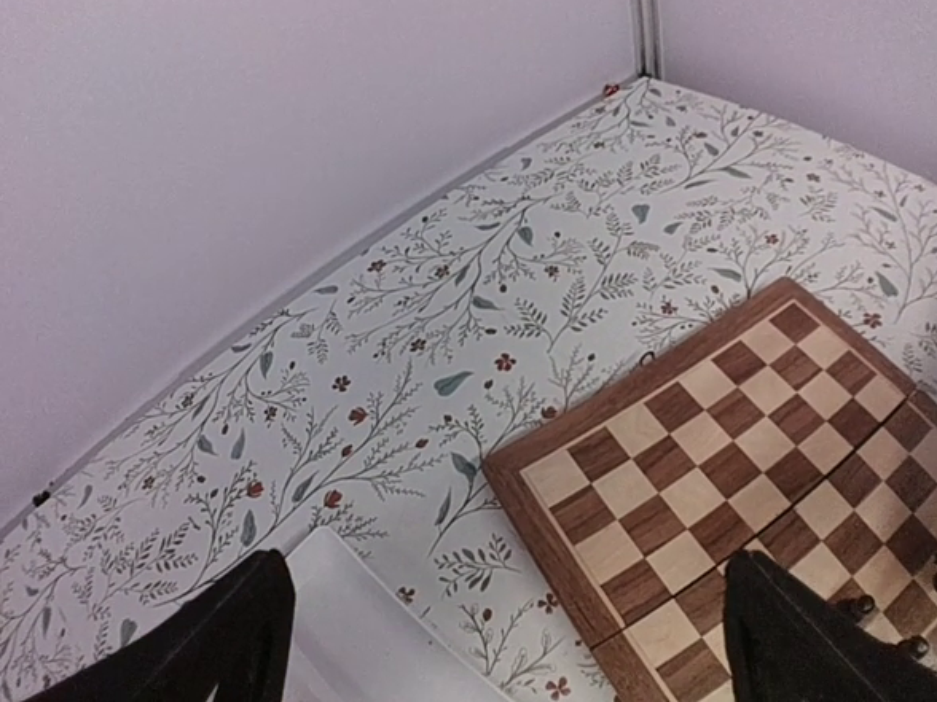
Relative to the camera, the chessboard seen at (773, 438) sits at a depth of three hundred sixteen millimetres.
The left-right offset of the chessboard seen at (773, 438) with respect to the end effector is one hundred seventy-two millimetres to the right.
